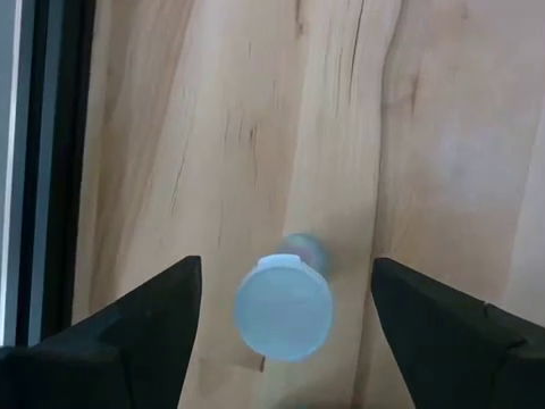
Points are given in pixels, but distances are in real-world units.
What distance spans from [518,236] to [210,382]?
0.137m

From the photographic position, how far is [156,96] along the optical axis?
15.1 centimetres

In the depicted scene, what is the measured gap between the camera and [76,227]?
15.9 centimetres

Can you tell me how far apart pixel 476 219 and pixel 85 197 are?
16.0 cm

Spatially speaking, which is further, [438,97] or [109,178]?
[109,178]

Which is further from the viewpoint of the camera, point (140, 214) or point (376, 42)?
point (140, 214)

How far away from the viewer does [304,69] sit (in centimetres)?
14.1

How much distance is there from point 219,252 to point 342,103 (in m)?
0.077

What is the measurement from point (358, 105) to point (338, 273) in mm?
65

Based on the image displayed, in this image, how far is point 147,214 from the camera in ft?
0.516

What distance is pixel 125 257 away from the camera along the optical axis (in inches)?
6.35

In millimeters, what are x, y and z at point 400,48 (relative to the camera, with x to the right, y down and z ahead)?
(46, -57, 135)

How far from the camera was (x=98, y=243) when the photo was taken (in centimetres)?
16.2

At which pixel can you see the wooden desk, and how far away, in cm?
(457, 136), 13.6 cm

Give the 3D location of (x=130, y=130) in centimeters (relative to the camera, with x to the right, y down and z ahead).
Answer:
(-6.1, -3.2, 15.4)

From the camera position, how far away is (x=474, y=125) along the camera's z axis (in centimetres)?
13.4

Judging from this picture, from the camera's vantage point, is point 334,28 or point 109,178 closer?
point 334,28

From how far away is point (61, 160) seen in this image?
0.485 feet
